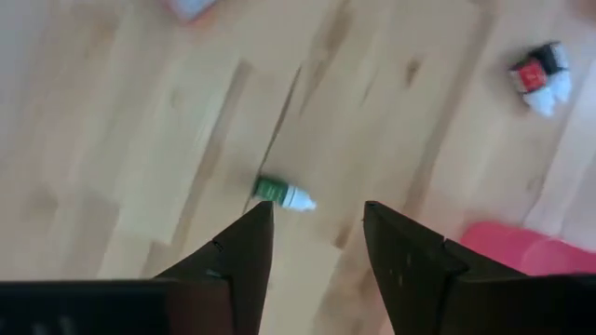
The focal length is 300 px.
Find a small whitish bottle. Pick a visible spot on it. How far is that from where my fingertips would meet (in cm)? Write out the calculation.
Where the fingertips would meet: at (325, 217), depth ≈ 10.9 cm
Small whitish bottle: at (274, 190), depth ≈ 22.1 cm
Forward = object depth - fingertip depth = 22.1 - 10.9 = 11.2 cm
Right of the fingertips ≈ -2.7 cm
Down from the fingertips ≈ -0.1 cm
Straight-line distance = √(forward² + right² + down²) = √(11.2² + (-2.7)² + (-0.1)²) = 11.5 cm
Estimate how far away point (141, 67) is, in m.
0.219
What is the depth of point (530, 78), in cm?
23.1
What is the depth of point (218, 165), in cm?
23.2
